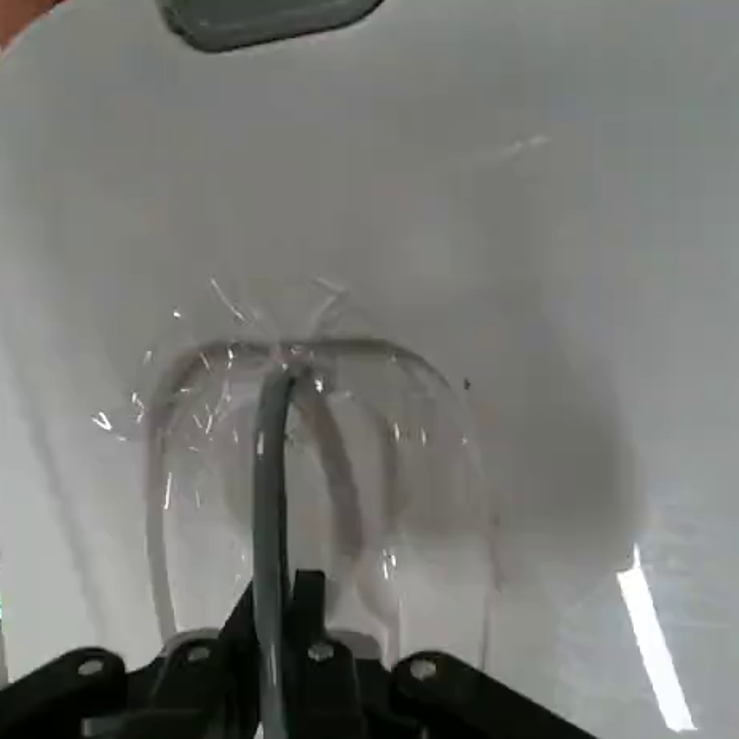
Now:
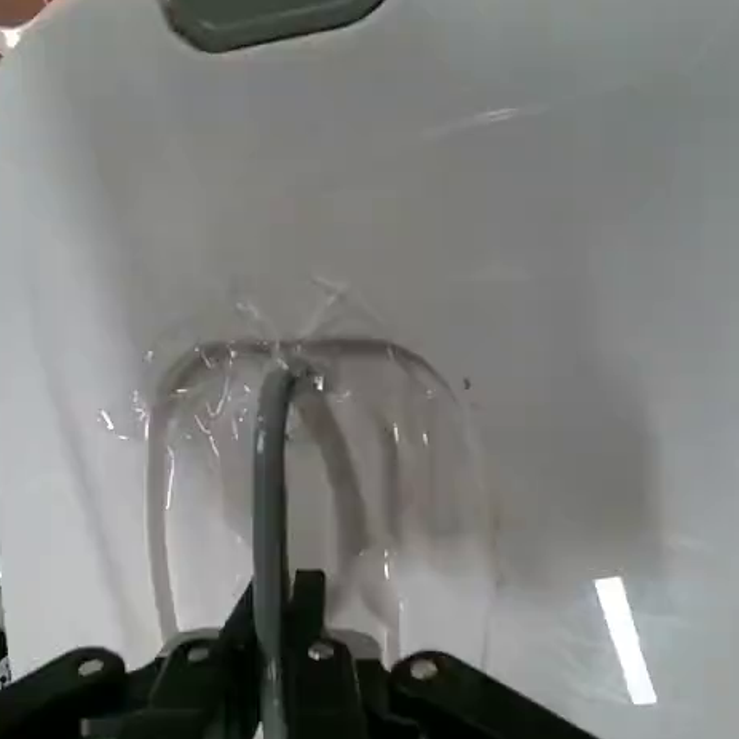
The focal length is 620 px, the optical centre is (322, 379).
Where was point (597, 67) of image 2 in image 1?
[557, 207]
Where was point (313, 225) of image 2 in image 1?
[296, 343]
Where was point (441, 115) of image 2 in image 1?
[415, 245]
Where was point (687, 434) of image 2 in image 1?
[649, 531]
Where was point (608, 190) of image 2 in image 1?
[571, 315]
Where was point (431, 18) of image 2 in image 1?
[403, 158]
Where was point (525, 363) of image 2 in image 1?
[501, 469]
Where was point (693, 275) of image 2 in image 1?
[650, 390]
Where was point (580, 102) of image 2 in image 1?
[543, 237]
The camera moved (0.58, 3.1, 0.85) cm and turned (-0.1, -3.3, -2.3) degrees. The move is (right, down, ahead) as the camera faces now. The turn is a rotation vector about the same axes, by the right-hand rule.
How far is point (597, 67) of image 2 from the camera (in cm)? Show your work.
Same point in image 1: (557, 207)
Lens distortion: small
Without the rotation = (557, 207) rotated by (0.1, 3.3, 2.3) degrees = (606, 212)
Shift in y = 212 - 67 = 145 px
Pixels from centre = 212 - 379 = -167 px
Depth = (focal length · move down - pixels from centre · move ahead) / shift = (620 · 3.1 - (-167) · 0.85) / 145 = (1922 - (-141.95)) / 145 = 2063.95 / 145 = 14.2 cm
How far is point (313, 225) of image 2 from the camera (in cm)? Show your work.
Same point in image 1: (296, 343)
Lens distortion: small
Without the rotation = (296, 343) rotated by (0.1, 3.3, 2.3) degrees = (333, 342)
Shift in y = 342 - 225 = 117 px
Pixels from centre = 342 - 379 = -37 px
Depth = (focal length · move down - pixels from centre · move ahead) / shift = (620 · 3.1 - (-37) · 0.85) / 117 = (1922 - (-31.45)) / 117 = 1953.45 / 117 = 16.7 cm
